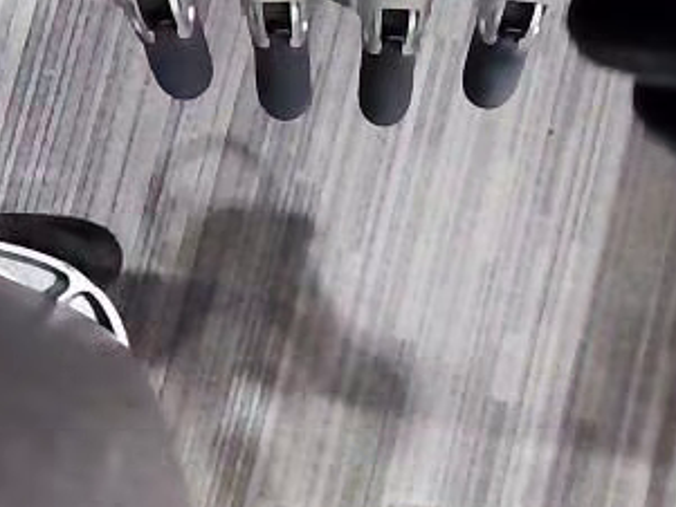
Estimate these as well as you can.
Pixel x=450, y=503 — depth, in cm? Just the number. 66.0
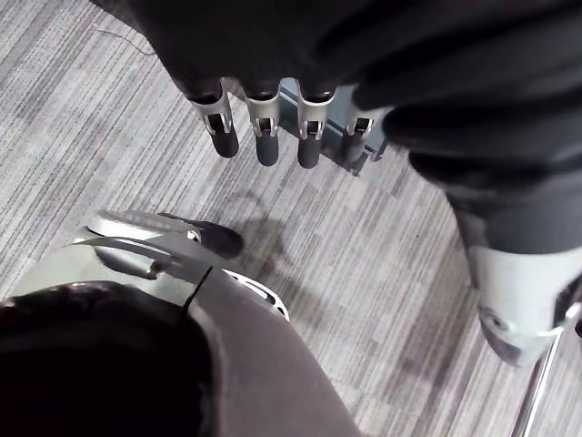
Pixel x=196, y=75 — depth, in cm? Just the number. 8.8
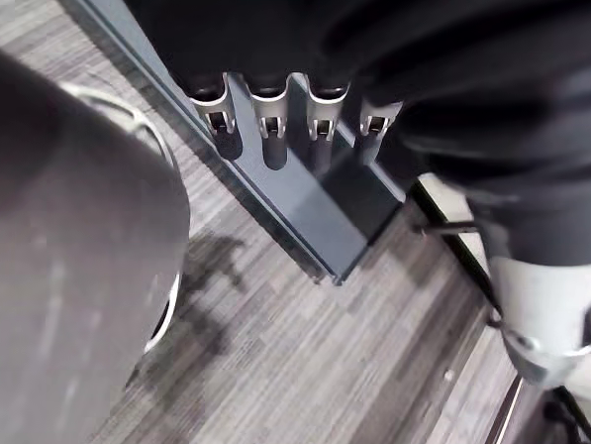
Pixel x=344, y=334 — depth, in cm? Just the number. 72.0
